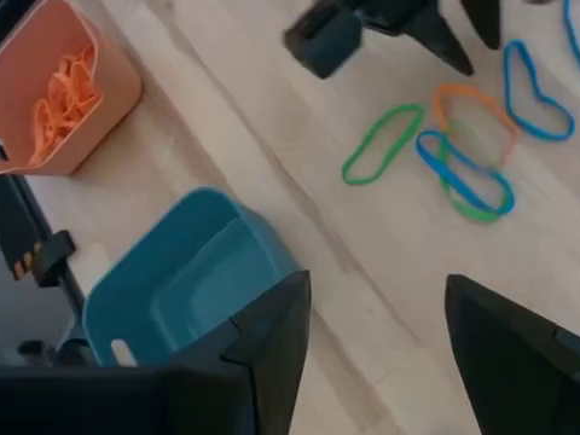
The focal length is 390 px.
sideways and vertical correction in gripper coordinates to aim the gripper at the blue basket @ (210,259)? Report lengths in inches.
Left: 5 inches, down: 4 inches.
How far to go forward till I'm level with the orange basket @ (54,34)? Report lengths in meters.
0.30 meters.
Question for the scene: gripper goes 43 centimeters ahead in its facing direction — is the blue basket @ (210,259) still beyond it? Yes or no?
No.
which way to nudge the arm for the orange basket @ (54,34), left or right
Left.
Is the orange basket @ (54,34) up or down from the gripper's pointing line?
Up.
